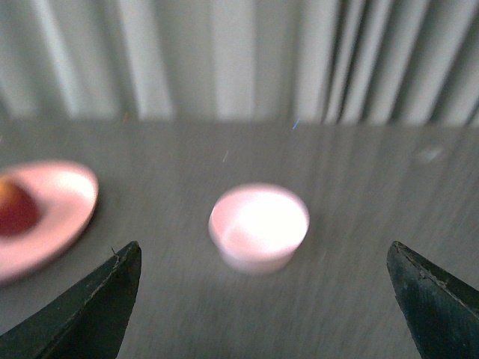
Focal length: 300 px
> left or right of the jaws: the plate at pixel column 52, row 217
Left
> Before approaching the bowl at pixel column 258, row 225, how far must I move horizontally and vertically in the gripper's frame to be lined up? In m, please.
0.018 m right and 0.193 m down
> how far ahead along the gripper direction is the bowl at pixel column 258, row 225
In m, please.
Around 0.259 m
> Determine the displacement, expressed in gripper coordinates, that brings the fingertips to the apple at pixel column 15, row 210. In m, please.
0.295 m left, 0.149 m down and 0.231 m forward
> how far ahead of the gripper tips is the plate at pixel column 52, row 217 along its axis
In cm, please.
Around 26.5 cm
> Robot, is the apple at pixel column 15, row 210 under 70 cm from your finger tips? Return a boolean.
True
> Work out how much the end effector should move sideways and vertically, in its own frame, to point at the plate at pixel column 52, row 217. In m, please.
0.277 m left and 0.185 m down
